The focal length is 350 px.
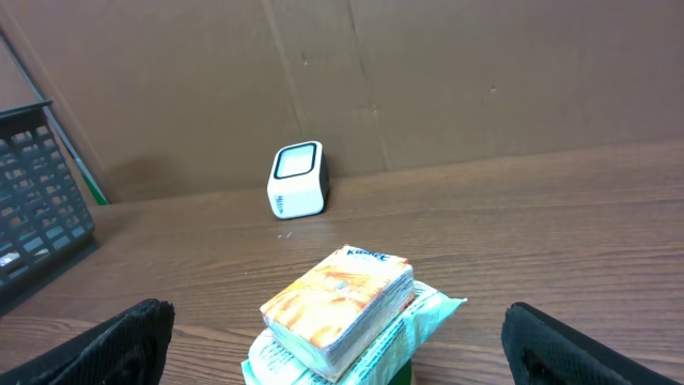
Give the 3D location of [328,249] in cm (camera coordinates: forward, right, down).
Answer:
(46.6, -1.4, 7.9)

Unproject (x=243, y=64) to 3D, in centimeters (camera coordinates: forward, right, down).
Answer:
(63.8, -17.7, -23.3)

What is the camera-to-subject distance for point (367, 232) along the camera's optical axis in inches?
18.89

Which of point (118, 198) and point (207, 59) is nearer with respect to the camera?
point (207, 59)

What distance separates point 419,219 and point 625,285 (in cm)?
22.8

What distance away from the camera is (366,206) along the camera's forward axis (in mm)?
549

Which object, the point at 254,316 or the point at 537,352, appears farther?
the point at 254,316

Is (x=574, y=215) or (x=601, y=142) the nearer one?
(x=574, y=215)

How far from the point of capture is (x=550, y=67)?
494 mm

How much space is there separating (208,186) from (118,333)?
78.4 cm

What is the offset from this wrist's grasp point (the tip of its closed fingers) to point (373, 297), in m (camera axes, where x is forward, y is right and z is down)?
(0.086, 0.018, 0.021)

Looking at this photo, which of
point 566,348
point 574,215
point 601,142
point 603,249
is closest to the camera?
point 566,348

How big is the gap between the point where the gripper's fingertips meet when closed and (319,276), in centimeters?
11.1

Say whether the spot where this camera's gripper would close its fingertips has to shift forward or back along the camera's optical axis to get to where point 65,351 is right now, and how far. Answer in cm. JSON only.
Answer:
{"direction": "back", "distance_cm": 3.1}

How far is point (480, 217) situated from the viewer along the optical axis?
0.44 metres

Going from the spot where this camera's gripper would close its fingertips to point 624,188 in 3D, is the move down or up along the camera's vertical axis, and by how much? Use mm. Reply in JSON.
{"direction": "up", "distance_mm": 38}

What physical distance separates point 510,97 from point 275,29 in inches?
15.72

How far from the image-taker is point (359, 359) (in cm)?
17.5

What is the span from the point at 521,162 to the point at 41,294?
0.81m

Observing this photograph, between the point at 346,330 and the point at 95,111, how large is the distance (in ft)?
2.96

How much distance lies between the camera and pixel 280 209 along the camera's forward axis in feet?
1.86

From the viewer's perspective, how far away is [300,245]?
0.49 meters

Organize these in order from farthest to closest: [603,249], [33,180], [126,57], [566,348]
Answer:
1. [126,57]
2. [33,180]
3. [603,249]
4. [566,348]

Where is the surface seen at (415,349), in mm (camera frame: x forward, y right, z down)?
(202, 45, 92)

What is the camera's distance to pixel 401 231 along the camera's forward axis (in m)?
0.46

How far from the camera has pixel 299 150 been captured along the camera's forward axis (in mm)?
611

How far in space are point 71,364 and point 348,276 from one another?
0.15 meters
